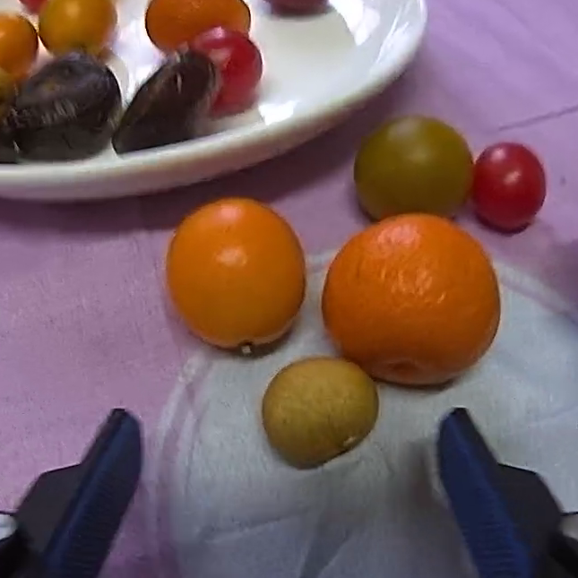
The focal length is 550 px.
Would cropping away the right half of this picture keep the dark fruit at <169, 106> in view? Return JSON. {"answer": "yes"}
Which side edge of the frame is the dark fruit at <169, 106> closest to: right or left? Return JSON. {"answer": "left"}
